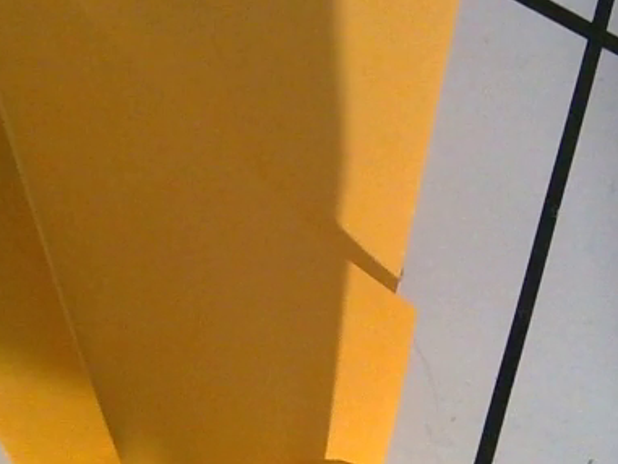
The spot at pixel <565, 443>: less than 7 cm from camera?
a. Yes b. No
b
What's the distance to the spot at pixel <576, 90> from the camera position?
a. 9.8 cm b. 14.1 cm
b
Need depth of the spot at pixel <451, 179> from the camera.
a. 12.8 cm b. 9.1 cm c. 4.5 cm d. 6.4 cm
a
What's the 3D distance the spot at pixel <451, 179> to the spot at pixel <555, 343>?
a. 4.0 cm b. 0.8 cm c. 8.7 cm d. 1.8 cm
a
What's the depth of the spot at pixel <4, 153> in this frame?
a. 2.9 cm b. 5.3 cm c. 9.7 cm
c
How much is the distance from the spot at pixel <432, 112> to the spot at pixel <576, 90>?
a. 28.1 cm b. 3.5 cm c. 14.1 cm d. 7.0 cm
b
